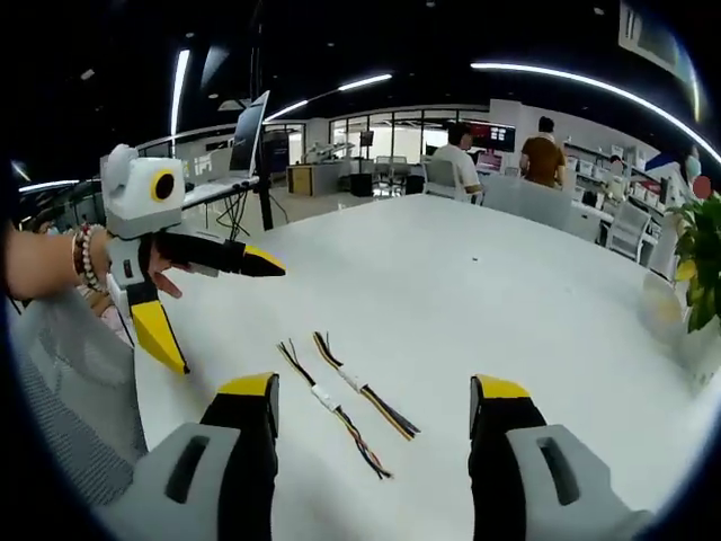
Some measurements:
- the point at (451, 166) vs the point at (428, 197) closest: The point at (428, 197)
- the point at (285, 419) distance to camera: 17.2 centimeters
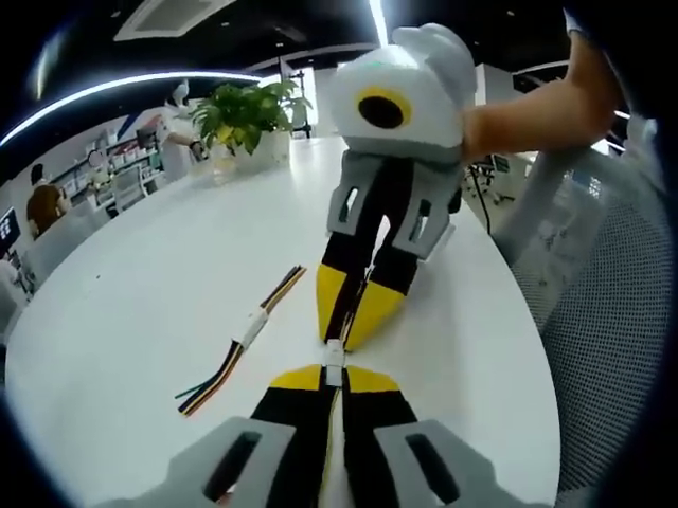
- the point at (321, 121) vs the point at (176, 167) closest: The point at (176, 167)
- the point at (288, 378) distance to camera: 8.8 centimeters
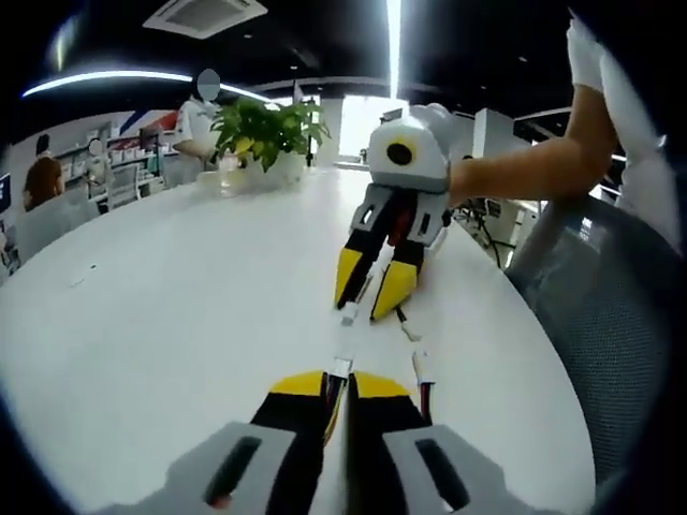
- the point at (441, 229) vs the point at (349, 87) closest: The point at (441, 229)
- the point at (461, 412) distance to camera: 10.1 centimeters
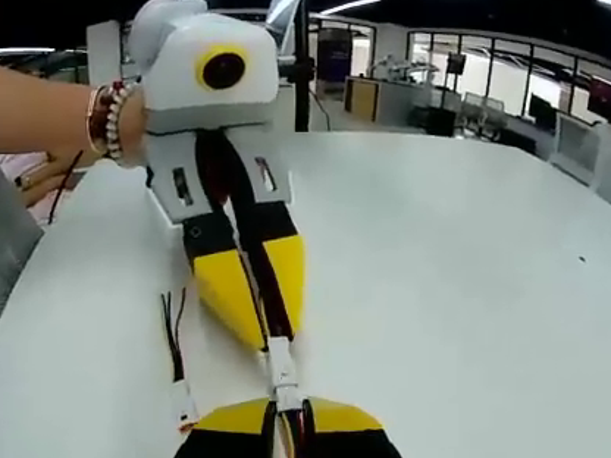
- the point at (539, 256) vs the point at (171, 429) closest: The point at (171, 429)
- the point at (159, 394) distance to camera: 12.7 centimeters
